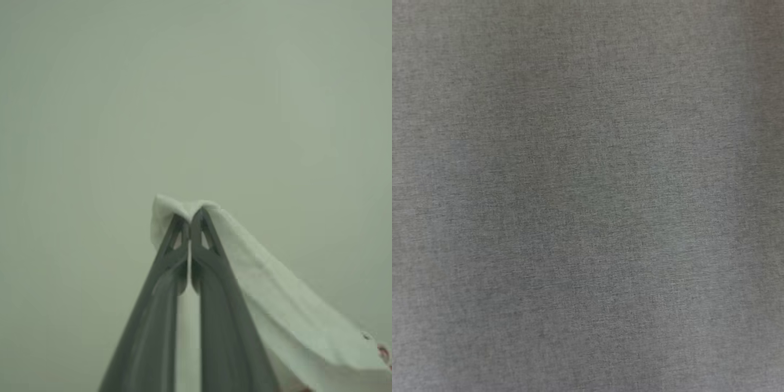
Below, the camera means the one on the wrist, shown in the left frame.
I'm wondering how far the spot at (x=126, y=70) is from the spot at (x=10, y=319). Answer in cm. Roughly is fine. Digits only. 33
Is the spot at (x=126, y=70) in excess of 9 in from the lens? Yes.
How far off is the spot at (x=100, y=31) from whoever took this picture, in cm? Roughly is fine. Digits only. 36
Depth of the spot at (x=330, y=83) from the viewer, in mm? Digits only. 537
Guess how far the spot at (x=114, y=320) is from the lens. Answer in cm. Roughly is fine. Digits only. 26
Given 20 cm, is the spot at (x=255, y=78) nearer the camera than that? No.
